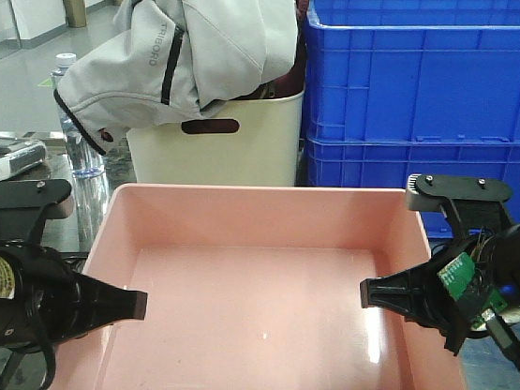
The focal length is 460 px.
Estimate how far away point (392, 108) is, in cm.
62.6
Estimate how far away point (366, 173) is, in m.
0.671
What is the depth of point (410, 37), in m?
0.589
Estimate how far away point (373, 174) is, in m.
0.672
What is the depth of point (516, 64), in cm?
60.2
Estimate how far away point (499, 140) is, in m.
0.643
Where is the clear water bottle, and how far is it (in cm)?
(82, 153), 87.4 cm
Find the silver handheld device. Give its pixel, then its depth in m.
(7, 157), 0.838 m
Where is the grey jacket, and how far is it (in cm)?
(200, 25), 48.2 cm
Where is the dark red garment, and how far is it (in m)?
(292, 84), 0.638 m
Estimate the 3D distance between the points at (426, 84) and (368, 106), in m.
0.081
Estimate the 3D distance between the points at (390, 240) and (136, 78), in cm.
34.1
